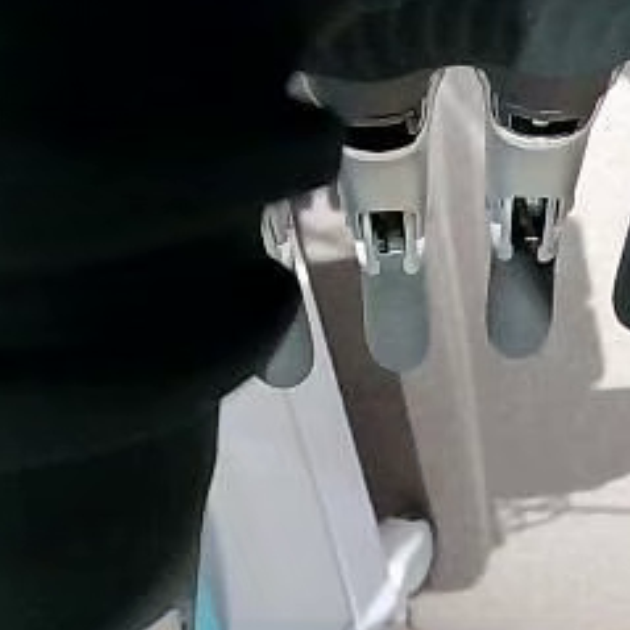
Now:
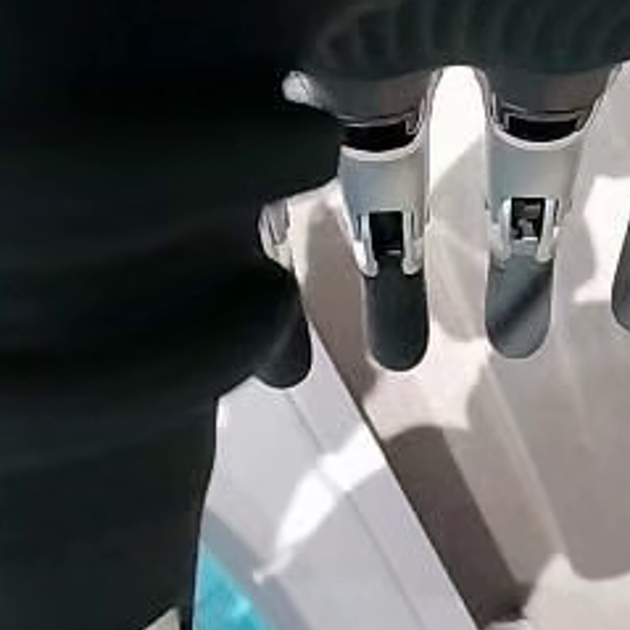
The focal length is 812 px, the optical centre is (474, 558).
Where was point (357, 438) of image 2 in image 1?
hidden
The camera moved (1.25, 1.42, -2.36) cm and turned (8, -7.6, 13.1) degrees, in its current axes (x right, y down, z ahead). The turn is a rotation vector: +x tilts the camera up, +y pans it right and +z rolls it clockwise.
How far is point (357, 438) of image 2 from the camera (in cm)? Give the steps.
Match in image 1: hidden, so can't triangulate
Depth by eye ≈ 70.2 cm
